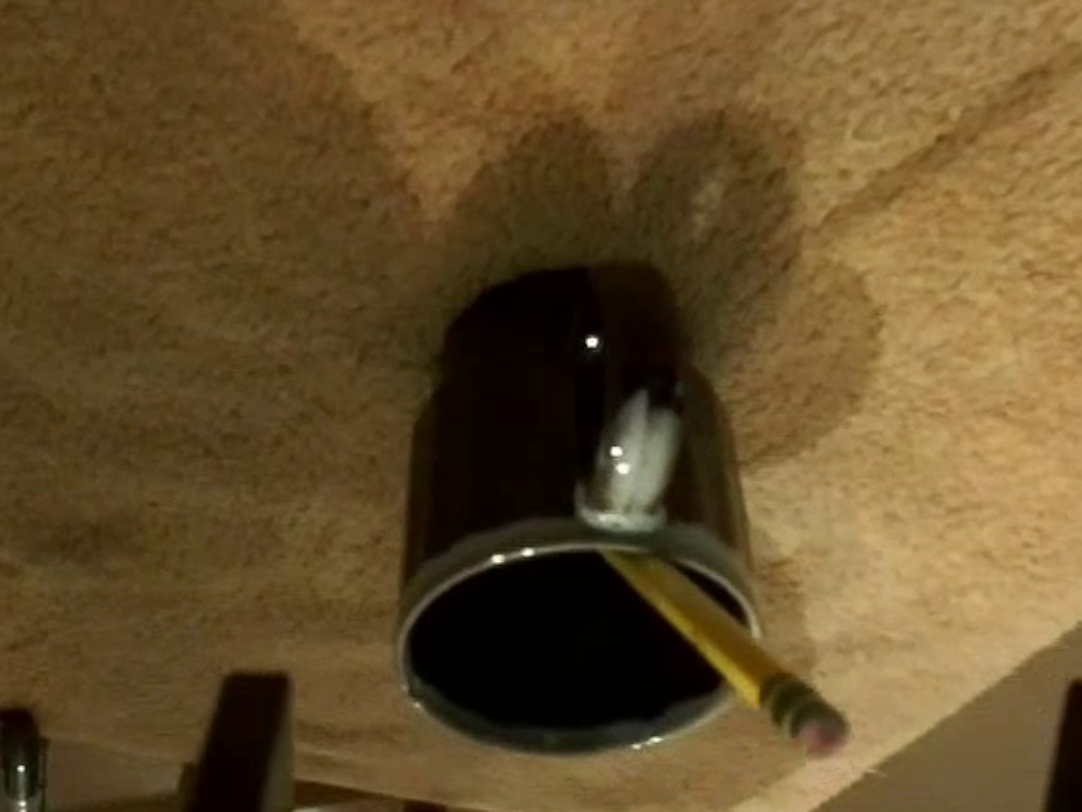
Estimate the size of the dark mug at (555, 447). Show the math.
True size: about 10.5 cm
Endpoints: (536, 272), (590, 751)
Size in pixels = sqrt((590 - 536)^2 + (751 - 272)^2) = 482 px
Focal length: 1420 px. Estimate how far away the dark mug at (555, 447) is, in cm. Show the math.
Distance from the camera = focal length * true size / size in pixels = 1420 * 10.5 / 482 = 30.9 cm
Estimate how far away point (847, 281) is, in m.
0.31
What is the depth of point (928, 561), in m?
0.39
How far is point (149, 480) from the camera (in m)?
0.37
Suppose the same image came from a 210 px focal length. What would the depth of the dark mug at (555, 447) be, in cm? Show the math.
Distance from the camera = focal length * true size / size in pixels = 210 * 10.5 / 482 = 4.6 cm
